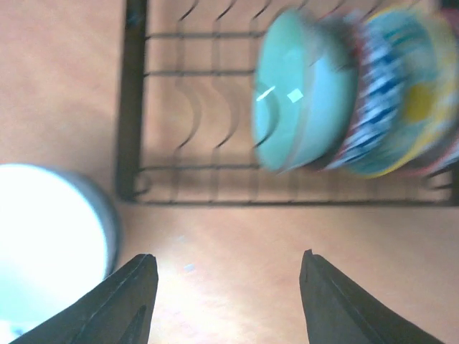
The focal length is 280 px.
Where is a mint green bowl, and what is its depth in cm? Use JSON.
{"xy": [305, 92], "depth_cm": 16.0}
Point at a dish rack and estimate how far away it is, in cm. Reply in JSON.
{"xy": [185, 150], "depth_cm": 28.1}
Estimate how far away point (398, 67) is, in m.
0.170
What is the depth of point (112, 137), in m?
0.285
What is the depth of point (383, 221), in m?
0.270
